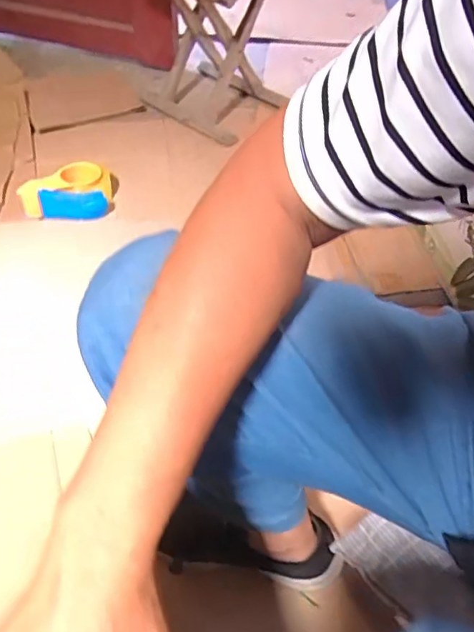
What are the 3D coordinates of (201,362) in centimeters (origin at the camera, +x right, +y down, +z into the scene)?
(-1.8, 2.4, 29.0)

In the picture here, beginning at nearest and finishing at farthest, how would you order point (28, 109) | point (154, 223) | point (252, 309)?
1. point (252, 309)
2. point (154, 223)
3. point (28, 109)

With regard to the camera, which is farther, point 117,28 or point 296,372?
point 117,28

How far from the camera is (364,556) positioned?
51.4cm

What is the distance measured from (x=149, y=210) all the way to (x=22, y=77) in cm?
58.9

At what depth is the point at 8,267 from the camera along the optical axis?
1.08 m

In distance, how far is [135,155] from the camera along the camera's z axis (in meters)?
1.20

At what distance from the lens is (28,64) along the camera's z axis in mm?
1471

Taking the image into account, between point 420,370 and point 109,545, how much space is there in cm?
24.1

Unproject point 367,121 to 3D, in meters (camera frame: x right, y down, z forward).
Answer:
(0.062, -0.093, 0.260)

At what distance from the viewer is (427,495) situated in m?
0.42

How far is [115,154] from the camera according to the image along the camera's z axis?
1.20 meters

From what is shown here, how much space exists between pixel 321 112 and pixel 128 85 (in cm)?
124.9

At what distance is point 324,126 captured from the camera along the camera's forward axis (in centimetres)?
27.5

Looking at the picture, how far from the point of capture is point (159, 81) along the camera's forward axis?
140.9 centimetres

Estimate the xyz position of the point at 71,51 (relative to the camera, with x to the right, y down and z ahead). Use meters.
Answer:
(-0.442, -0.714, 1.493)

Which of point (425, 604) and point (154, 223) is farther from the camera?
point (154, 223)

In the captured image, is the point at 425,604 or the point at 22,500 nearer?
the point at 22,500

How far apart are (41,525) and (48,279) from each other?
2.686ft

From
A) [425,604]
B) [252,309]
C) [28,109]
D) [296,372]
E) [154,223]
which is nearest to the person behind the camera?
[252,309]

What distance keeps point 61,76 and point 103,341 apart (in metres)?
1.31

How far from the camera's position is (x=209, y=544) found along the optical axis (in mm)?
599
